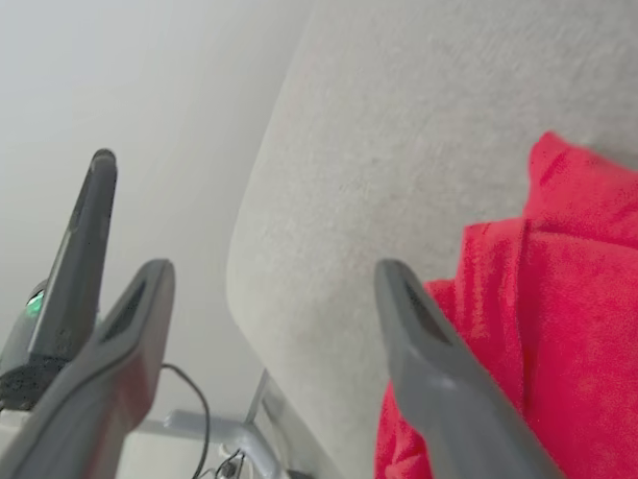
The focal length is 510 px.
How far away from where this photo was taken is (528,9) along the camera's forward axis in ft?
0.768

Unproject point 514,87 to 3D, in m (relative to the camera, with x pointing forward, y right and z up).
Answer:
(0.230, 0.084, 0.066)

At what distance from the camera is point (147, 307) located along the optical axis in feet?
0.295

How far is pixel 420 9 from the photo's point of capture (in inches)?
12.53

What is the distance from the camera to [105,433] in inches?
2.72

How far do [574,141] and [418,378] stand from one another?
0.493 ft

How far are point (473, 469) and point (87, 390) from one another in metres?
0.055

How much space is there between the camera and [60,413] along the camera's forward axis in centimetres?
6.7

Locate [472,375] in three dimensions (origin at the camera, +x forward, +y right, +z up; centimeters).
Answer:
(7.8, 2.3, -2.0)

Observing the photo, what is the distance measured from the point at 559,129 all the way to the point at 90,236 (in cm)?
19.0

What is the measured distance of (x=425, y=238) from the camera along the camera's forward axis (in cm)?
25.8

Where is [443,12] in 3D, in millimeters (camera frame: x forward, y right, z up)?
(294, 69, 127)

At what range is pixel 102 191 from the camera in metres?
0.204

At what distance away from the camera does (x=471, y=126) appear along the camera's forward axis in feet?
0.821

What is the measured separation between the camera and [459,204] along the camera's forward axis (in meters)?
0.243
